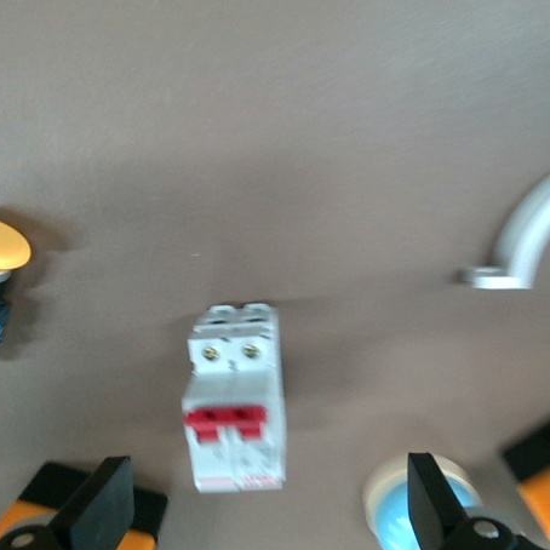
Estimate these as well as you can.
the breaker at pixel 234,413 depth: 185 millimetres.
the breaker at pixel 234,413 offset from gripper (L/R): Left by 15 millimetres.
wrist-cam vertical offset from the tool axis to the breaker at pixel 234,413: Up by 9 millimetres.
